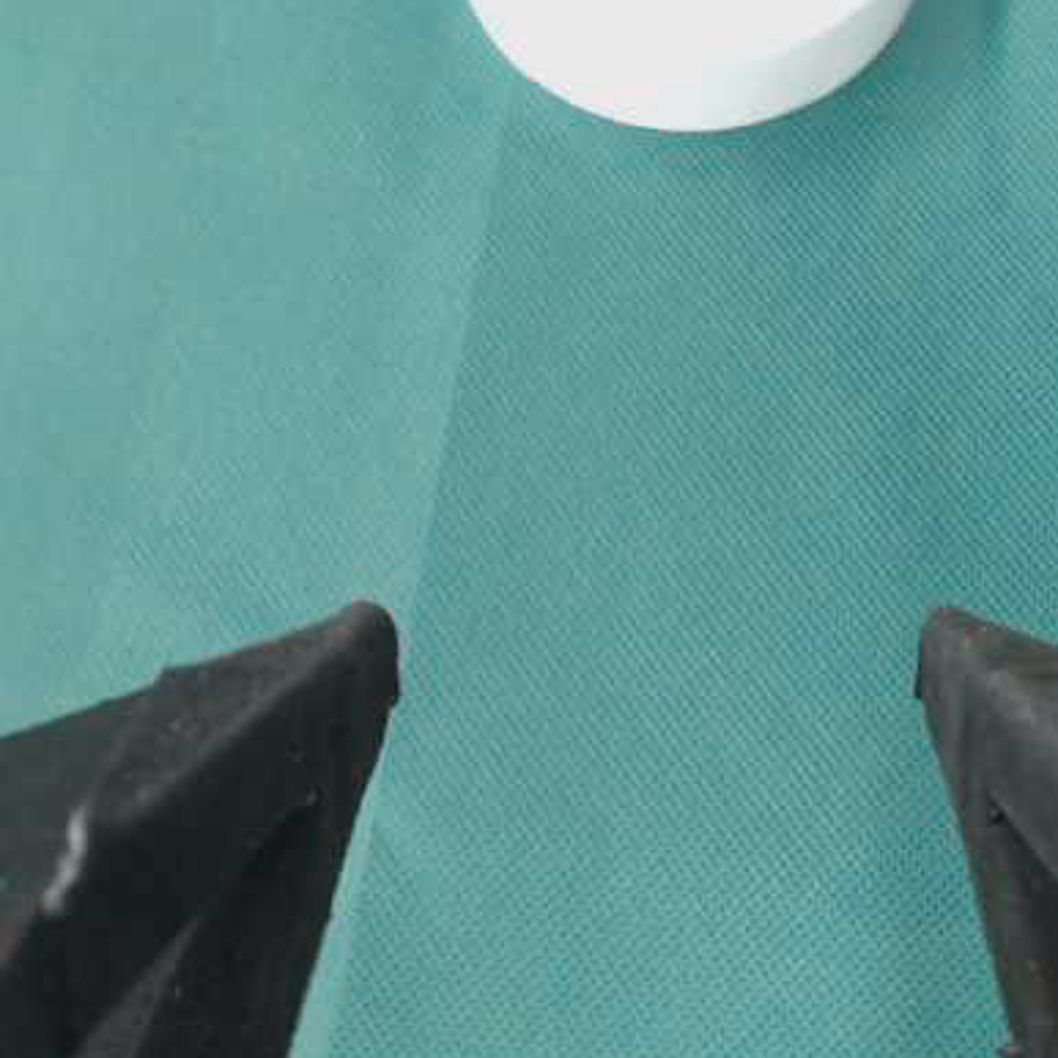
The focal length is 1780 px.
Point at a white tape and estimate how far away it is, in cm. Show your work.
Location: (689, 28)
Endpoints: (478, 19), (903, 19)
Apparent span = 903 - 478 = 425 px
True span ≈ 6.6 cm
Distance = focal length · true span / apparent span = 1780 · 6.6 / 425 = 27.6 cm
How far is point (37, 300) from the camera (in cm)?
27.1
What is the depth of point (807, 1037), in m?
0.236
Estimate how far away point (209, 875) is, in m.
0.110
